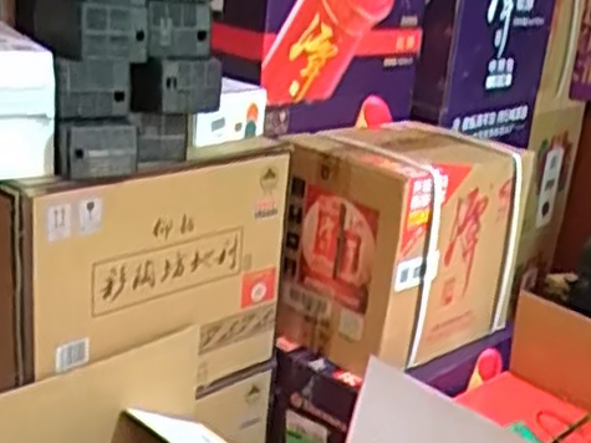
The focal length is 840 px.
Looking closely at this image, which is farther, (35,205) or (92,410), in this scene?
(92,410)

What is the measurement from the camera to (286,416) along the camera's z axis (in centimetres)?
119.3

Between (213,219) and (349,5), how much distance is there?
39.5 cm

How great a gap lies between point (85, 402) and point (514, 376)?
634 mm

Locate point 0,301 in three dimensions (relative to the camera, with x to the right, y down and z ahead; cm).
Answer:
(-32.1, 8.7, 92.3)

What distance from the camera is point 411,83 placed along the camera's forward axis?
1.320 metres

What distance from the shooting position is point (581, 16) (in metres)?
1.743

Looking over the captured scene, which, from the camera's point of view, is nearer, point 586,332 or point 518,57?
point 586,332

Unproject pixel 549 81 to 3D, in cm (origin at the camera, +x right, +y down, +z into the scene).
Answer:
(53.8, -29.7, 176.8)

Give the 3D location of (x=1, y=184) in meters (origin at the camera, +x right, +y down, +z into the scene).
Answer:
(-0.283, -0.035, 0.816)

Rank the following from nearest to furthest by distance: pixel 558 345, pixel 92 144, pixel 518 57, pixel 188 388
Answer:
pixel 92 144, pixel 188 388, pixel 558 345, pixel 518 57

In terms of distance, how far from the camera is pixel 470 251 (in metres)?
1.175

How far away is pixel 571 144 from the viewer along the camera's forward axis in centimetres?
180.7

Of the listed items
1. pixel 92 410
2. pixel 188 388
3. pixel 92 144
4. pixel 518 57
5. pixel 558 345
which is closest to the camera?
pixel 92 144

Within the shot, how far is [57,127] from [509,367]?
0.761m

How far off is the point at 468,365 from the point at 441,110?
41.0 cm

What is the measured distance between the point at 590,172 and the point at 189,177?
118.3 cm

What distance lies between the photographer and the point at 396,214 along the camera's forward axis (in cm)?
103.3

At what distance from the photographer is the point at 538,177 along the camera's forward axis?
5.789 feet

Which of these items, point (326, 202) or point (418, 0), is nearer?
point (326, 202)

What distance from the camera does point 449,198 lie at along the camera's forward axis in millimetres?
1090

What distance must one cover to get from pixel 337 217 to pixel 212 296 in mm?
197

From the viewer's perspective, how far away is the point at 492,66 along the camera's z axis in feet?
4.567
